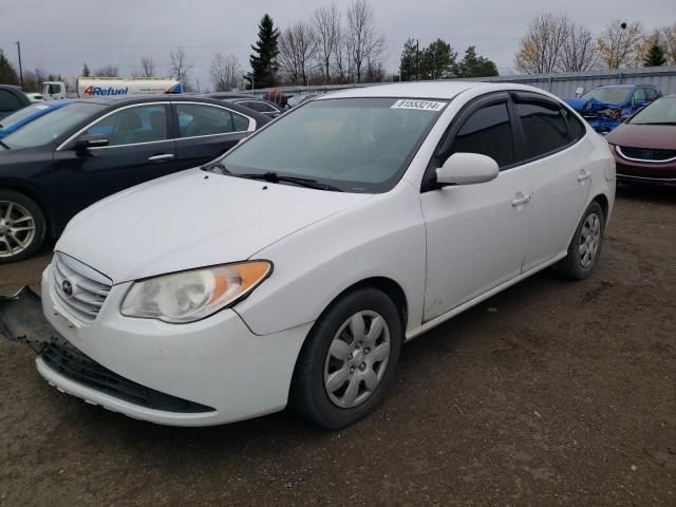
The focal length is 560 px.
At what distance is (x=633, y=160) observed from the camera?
845 cm

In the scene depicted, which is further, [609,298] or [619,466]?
[609,298]

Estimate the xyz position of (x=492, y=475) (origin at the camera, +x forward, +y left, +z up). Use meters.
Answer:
(2.45, -0.68, -0.97)

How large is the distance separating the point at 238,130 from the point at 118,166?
1554mm

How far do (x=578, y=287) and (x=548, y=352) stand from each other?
4.47ft

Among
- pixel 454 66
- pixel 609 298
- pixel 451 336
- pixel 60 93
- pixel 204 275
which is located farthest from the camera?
pixel 454 66

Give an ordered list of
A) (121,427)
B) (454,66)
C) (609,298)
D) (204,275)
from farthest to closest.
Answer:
(454,66) → (609,298) → (121,427) → (204,275)

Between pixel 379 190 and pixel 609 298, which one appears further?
pixel 609 298

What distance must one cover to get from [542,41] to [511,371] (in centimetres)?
5886

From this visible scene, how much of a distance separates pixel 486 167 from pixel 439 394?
1.26 m

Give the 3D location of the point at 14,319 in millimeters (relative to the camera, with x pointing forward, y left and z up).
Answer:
(2969, 1717, -350)

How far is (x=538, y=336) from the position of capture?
382 centimetres

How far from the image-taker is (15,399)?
2.98 meters

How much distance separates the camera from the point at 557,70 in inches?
2124

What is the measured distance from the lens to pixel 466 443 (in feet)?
8.76

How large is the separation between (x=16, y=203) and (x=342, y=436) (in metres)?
4.14

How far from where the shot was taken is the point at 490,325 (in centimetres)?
399

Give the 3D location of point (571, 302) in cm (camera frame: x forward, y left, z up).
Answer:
(441, -184, -39)

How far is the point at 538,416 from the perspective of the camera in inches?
114

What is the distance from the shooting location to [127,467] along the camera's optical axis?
2.46 meters

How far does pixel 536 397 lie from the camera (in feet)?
10.0

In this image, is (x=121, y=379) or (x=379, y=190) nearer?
(x=121, y=379)

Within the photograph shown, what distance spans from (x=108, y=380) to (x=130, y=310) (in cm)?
36
